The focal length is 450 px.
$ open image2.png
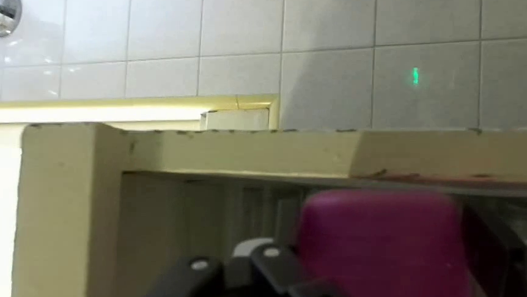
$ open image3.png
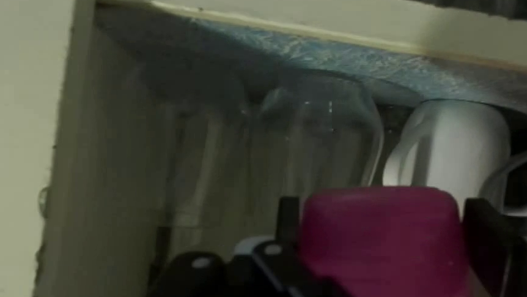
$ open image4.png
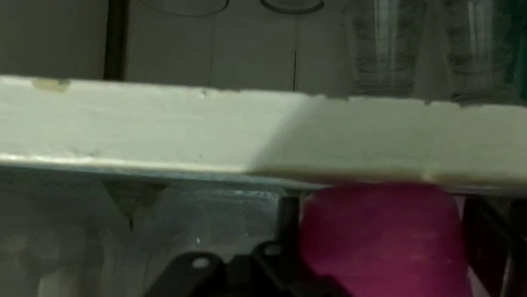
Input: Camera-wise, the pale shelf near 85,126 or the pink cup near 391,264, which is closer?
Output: In this photo, of the pale shelf near 85,126 and the pink cup near 391,264, the one closer to the camera is the pale shelf.
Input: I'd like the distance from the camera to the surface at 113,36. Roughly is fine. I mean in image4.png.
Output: As far as I can tell, the surface at 113,36 is 43 cm from the camera.
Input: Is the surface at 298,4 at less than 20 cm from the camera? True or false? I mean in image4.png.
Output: false
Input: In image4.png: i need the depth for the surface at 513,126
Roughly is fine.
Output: The camera depth at the surface at 513,126 is 12 cm.
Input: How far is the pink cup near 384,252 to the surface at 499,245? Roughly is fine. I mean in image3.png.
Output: distance from the pink cup near 384,252 to the surface at 499,245 is roughly 4 cm
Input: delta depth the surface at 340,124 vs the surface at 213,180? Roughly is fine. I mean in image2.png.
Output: The depth offset of the surface at 340,124 relative to the surface at 213,180 is 21 cm.
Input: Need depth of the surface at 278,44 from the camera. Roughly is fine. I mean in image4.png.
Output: As far as I can tell, the surface at 278,44 is 43 cm from the camera.
